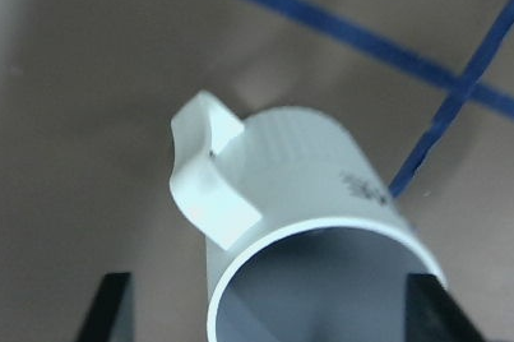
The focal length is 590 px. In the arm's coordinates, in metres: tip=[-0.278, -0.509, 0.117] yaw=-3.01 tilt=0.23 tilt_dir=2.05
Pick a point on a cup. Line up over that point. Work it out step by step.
Cup: at (274, 320)
Going straight down, the gripper lands at: (250, 230)
Error right in the picture ~ 0.014 m
Error up in the picture ~ -0.065 m
Picture right, in the arm's axes = (cos(yaw), sin(yaw)) = (cos(-3.01), sin(-3.01)) = (-0.991, -0.131)
Picture up, in the arm's axes = (-sin(yaw), cos(yaw)) = (0.131, -0.991)
Move = error right * picture right + error up * picture up = 0.014 * (-0.991, -0.131) + (-0.065) * (0.131, -0.991) = (-0.022, 0.063) m
New position = tip + move = (-0.278, -0.509) + (-0.022, 0.063) = (-0.300, -0.446) m
Distance to move = sqrt((-0.022)**2 + 0.063**2) = 0.067 m
Lined up to begin with (within 0.02 m)? 0.067 >= 0.02, so no
